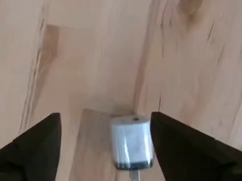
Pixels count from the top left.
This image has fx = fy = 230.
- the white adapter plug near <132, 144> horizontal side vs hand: right
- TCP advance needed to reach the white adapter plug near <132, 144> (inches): 1.5
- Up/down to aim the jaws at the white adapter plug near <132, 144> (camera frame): down
